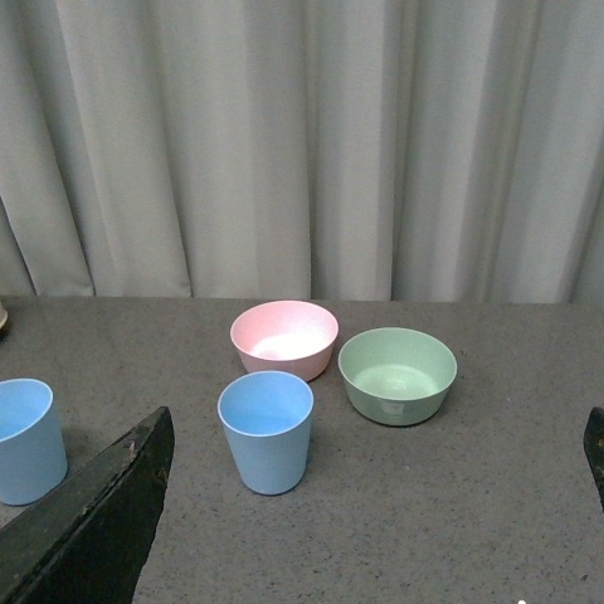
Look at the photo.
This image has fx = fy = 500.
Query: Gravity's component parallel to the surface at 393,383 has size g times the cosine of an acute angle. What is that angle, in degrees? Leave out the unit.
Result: 81
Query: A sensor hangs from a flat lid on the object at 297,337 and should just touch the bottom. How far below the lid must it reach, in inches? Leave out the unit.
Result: 1.7
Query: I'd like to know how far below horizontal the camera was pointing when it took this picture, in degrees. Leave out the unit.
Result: 29
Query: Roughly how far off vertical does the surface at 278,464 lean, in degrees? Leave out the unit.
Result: 9
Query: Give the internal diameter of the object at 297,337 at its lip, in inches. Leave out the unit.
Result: 4.5
